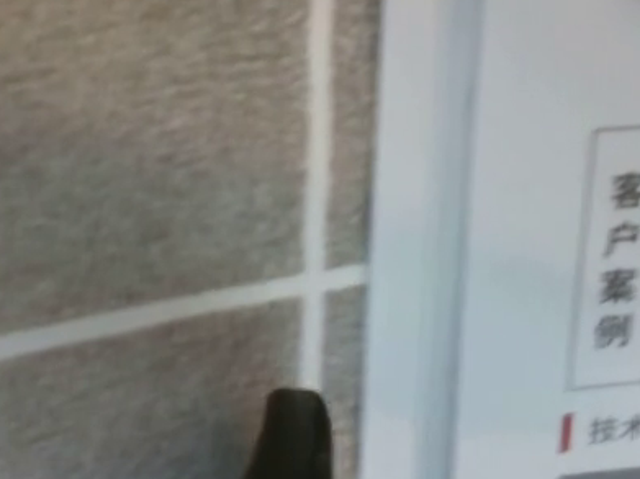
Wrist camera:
[request] Find the difference in distance from the camera, the spot at (x=198, y=447) versus the spot at (x=313, y=437). Reply in plain English.
[reply] It's 0.035 meters farther away.
[request] Give the depth of the spot at (x=40, y=64) relative to the camera. Reply in plain English.
[reply] About 0.111 meters from the camera.
[request] Report the point-to-point distance between the spot at (x=171, y=466) and the spot at (x=198, y=447). Reply in plain English.
[reply] Around 0.005 meters.
[request] Depth estimate for the spot at (x=171, y=466), please. Reply in plain English.
[reply] 0.134 meters or so.
